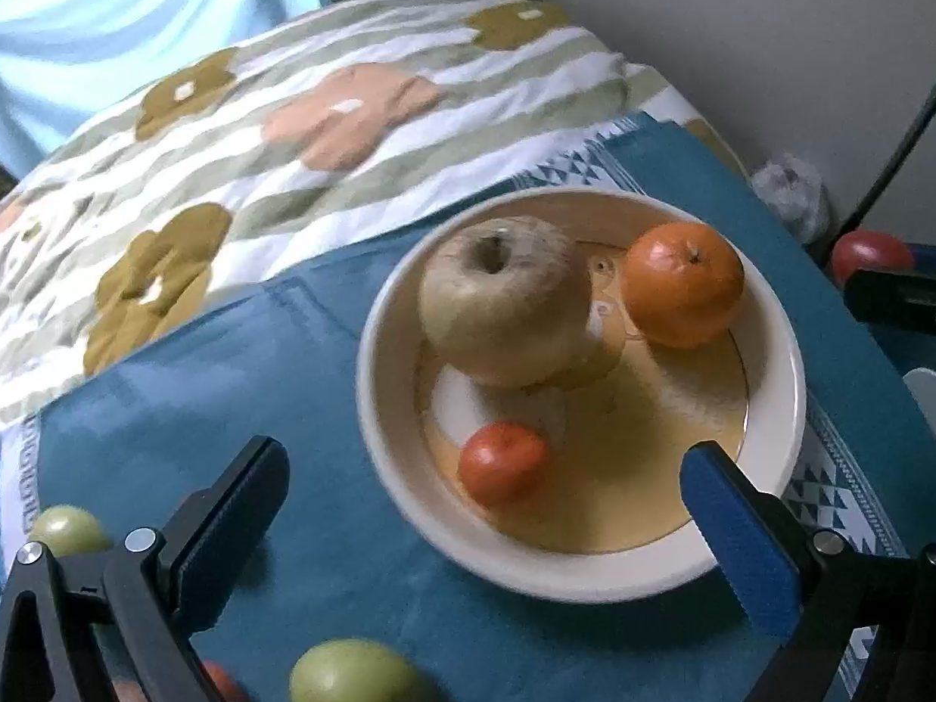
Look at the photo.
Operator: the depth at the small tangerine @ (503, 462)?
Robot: ~6.4 inches
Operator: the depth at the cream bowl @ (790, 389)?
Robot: ~6.9 inches
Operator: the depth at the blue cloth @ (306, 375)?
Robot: ~9.0 inches
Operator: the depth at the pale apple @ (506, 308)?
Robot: ~6.6 inches
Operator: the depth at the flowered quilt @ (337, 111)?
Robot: ~26.1 inches
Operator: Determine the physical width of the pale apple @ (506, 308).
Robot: ~2.7 inches
